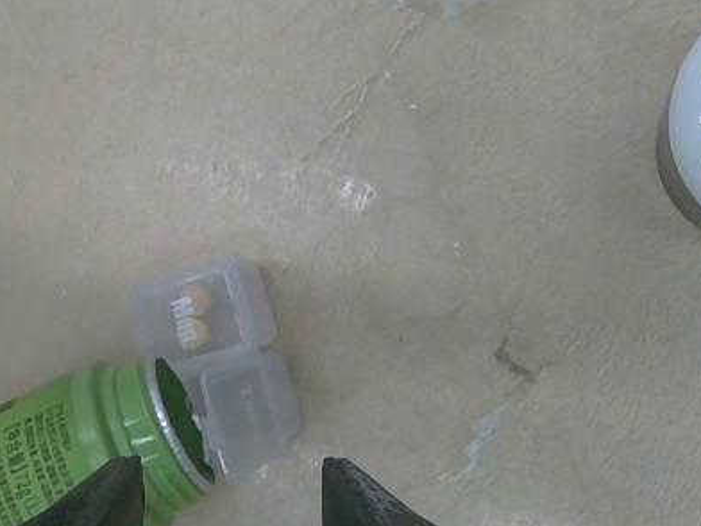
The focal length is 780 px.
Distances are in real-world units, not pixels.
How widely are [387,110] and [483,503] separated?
115 mm

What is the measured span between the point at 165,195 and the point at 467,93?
0.332 ft

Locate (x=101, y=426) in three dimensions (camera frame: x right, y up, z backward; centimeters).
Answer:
(-6.2, -4.1, -18.5)

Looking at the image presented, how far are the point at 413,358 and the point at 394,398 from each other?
0.044 ft

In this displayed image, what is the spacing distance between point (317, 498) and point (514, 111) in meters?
0.128

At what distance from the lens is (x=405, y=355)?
230 millimetres

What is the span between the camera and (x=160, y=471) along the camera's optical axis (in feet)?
0.616

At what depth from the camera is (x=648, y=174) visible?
0.686 feet

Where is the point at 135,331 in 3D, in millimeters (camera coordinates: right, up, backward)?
(-74, -24, -259)

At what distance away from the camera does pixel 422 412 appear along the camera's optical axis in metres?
0.229

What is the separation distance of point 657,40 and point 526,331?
0.266 ft

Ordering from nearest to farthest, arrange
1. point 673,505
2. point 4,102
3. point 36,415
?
point 36,415 < point 673,505 < point 4,102

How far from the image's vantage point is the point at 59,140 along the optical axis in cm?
26.5

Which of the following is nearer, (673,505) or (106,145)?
(673,505)

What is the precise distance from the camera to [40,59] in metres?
0.266

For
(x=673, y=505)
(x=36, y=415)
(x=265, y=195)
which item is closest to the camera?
(x=36, y=415)

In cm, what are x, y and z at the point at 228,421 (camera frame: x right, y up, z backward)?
(-3.4, -4.4, -21.3)

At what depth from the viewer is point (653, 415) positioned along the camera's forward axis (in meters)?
0.211

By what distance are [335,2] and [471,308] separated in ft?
0.321

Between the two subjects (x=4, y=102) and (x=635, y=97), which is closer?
(x=635, y=97)

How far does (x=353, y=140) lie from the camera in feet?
0.761

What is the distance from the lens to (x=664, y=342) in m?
0.209

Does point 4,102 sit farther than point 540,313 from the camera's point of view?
Yes
